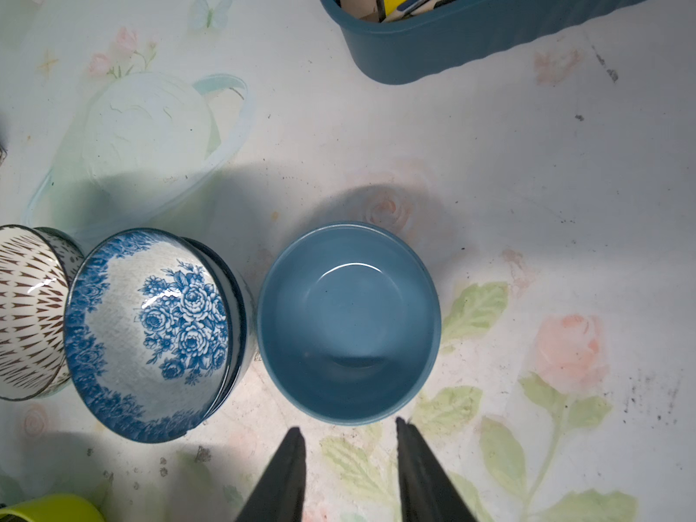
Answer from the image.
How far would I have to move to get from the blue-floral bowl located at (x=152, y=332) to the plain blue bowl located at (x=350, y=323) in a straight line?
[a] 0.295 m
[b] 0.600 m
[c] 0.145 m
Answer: c
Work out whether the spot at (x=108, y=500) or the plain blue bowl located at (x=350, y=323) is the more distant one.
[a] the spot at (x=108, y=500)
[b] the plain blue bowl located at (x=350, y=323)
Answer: a
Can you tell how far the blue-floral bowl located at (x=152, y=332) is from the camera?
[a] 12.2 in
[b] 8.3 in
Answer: b
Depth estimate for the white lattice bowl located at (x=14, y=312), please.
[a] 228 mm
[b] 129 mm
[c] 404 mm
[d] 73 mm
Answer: a
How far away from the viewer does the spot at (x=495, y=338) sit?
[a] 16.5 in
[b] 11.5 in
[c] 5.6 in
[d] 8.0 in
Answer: d
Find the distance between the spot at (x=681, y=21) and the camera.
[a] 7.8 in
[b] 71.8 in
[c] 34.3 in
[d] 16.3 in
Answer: a
